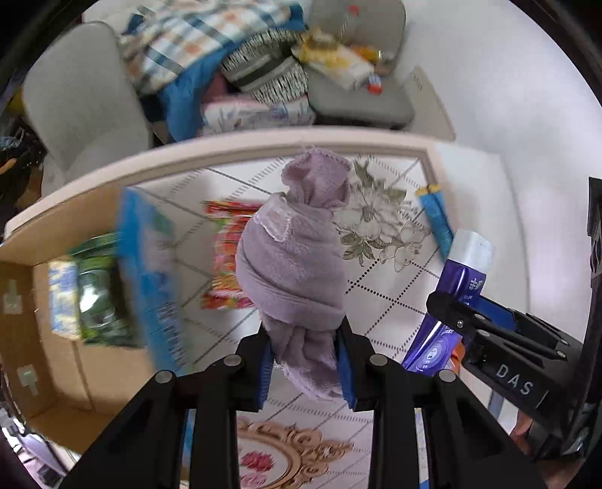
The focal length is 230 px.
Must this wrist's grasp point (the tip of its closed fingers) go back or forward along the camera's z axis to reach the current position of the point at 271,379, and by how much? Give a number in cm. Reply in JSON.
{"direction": "forward", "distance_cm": 10.3}

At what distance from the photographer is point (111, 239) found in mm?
172

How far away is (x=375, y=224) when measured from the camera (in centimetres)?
27.6

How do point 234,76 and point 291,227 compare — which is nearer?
point 291,227

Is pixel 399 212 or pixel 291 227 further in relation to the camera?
pixel 399 212

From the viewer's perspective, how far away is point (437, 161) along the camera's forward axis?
31.3cm

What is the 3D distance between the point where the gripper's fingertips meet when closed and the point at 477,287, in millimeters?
137

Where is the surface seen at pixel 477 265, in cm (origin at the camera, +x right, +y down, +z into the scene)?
(13.1, 0.7, 13.8)

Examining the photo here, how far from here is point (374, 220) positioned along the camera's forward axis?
276 millimetres

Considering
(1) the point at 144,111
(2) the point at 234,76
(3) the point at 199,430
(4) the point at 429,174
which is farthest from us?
(2) the point at 234,76

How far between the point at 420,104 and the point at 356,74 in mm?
281

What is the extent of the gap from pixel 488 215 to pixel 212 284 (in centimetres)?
47.4

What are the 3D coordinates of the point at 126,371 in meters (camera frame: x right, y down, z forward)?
(-0.214, 0.139, 0.192)

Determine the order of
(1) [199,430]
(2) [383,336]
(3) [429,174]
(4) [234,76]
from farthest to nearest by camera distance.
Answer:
(4) [234,76]
(3) [429,174]
(2) [383,336]
(1) [199,430]

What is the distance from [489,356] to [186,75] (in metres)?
0.823

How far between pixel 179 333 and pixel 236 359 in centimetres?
17.4

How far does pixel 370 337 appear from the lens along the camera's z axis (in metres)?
0.260

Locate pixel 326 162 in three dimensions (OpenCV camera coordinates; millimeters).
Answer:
(11, -42, 97)

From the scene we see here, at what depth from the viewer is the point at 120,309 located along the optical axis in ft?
0.567

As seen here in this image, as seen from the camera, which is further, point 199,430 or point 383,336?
point 383,336

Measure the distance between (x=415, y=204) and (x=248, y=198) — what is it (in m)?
0.225

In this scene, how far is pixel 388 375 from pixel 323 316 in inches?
1.59

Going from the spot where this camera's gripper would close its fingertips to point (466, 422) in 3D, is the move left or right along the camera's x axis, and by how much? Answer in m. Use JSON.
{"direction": "right", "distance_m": 0.053}

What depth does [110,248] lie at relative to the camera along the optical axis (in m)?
0.170

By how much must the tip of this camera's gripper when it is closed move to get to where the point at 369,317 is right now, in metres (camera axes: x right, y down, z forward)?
(0.079, 0.038, 0.132)

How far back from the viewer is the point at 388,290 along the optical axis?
27.1cm

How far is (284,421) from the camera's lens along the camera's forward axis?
230mm
